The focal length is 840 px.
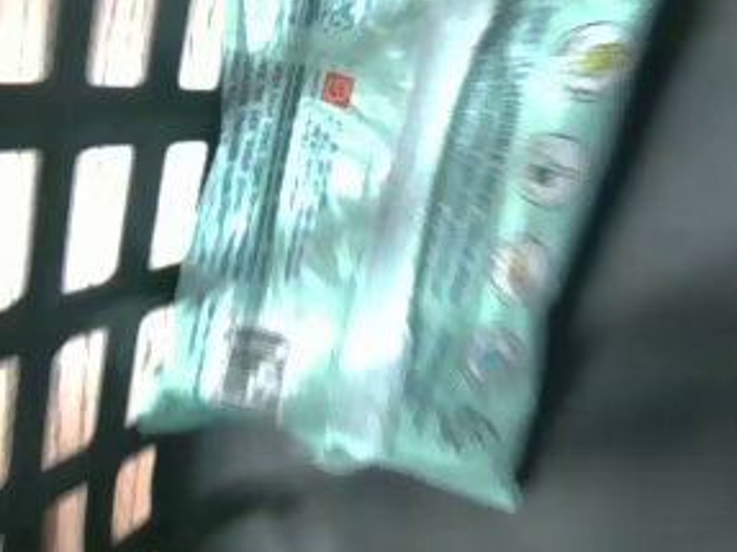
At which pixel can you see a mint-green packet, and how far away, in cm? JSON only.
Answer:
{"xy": [407, 183], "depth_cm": 14.3}

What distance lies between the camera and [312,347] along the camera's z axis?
5.83 inches

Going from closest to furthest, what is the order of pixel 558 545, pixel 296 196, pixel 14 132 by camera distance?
pixel 14 132 < pixel 296 196 < pixel 558 545

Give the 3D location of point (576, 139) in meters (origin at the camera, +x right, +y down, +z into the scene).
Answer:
(0.036, -0.023, 0.143)

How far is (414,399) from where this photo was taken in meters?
0.156

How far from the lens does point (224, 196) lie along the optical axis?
14.7 cm

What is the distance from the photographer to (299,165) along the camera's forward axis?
0.143m

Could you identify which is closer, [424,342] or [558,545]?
[424,342]

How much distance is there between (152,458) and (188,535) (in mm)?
22

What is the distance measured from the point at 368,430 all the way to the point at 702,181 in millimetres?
78

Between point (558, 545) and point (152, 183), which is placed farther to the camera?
point (558, 545)

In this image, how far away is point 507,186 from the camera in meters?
0.147

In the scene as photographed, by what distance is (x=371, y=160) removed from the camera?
0.142 metres

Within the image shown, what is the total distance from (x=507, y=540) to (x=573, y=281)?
0.197 ft

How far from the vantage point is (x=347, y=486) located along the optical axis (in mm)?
188

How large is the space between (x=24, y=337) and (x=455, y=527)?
100mm

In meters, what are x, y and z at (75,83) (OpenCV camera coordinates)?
(-0.044, -0.029, 0.130)

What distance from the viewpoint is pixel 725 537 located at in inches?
6.53
